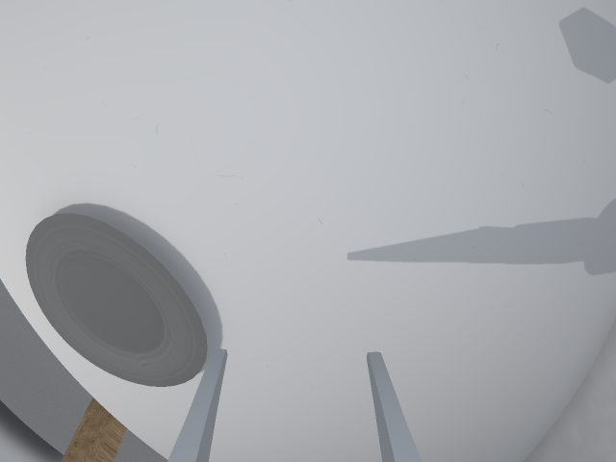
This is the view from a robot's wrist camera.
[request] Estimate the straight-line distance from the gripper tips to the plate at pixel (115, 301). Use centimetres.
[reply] The Euclidean distance from the gripper fingertips to the plate at pixel (115, 301) is 19 cm.
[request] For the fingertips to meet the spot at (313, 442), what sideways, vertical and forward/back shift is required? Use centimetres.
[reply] Relative to the gripper's fingertips, the spot at (313, 442) is positioned 1 cm to the right, 29 cm down and 8 cm forward.
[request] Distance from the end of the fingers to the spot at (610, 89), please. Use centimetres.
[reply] Distance from the claw tips to the spot at (610, 89) is estimated at 30 cm.
